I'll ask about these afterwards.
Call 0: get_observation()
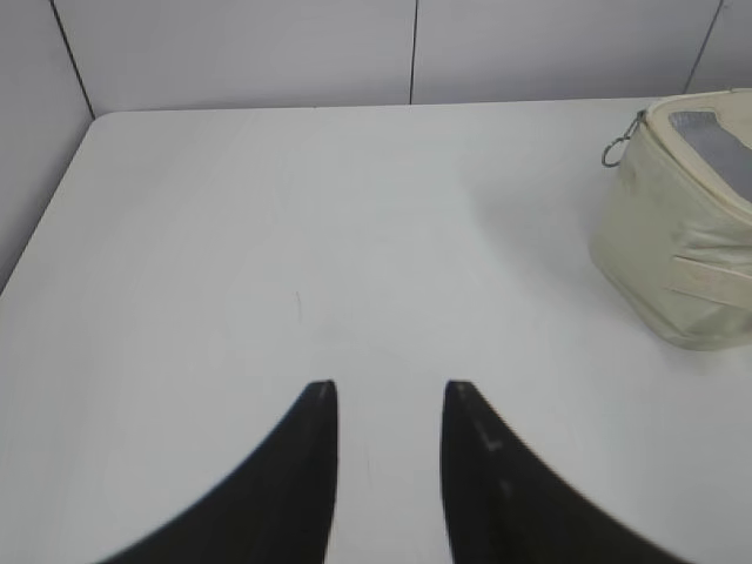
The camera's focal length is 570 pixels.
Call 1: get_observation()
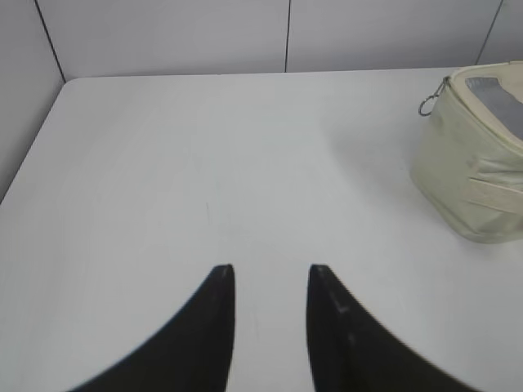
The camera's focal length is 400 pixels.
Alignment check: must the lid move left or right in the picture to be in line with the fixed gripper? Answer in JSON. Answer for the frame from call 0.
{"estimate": "left"}
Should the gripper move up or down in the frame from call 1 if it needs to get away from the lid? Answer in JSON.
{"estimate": "down"}
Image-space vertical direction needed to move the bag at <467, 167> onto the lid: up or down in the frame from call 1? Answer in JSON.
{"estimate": "up"}
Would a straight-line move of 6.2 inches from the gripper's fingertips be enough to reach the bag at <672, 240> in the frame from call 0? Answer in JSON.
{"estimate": false}
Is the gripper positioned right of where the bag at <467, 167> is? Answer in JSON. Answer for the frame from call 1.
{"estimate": false}
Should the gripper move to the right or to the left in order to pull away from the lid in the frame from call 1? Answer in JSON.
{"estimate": "left"}
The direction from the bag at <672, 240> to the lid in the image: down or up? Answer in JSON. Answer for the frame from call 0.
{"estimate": "up"}
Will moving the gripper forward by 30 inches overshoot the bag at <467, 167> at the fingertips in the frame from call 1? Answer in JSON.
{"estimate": true}
